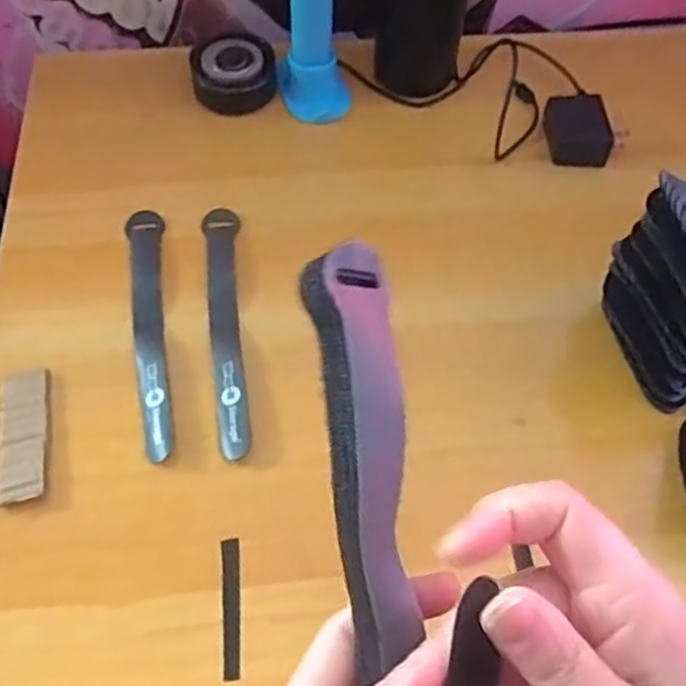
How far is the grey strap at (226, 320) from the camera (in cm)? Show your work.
Opposite edges: (220, 208), (234, 461)
True size ≈ 16.8 cm
Size in pixels = √((234 − 220)² + (461 − 208)²) = 253 px
Focal length ≈ 730 px
Depth = focal length × true size ÷ size in pixels = 730 × 16.8 ÷ 253 = 48.5 cm
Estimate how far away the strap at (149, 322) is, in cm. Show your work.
Opposite edges: (143, 210), (156, 464)
True size ≈ 16.9 cm
Size in pixels = √((156 − 143)² + (464 − 210)²) = 254 px
Depth = focal length × true size ÷ size in pixels = 730 × 16.9 ÷ 254 = 48.6 cm
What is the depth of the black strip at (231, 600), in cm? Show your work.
Opposite edges: (229, 538), (232, 681)
True size ≈ 7.5 cm
Size in pixels = √((232 − 229)² + (681 − 538)²) = 143 px
Depth = focal length × true size ÷ size in pixels = 730 × 7.5 ÷ 143 = 38.3 cm
